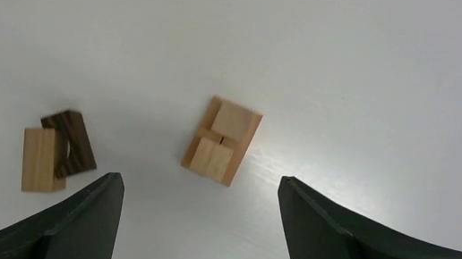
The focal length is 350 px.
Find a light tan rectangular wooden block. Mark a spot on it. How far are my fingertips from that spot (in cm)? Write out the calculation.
Where the fingertips would meet: at (197, 185), depth ≈ 14.9 cm
Light tan rectangular wooden block: at (46, 145), depth ≈ 32.2 cm
Forward = object depth - fingertip depth = 32.2 - 14.9 = 17.3 cm
Right of the fingertips ≈ -14.3 cm
Down from the fingertips ≈ -1.1 cm
Distance = √(forward² + right² + down²) = √(17.3² + (-14.3)² + (-1.1)²) = 22.5 cm
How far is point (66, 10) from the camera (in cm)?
36.0
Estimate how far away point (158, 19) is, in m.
0.355
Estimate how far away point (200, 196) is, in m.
0.342
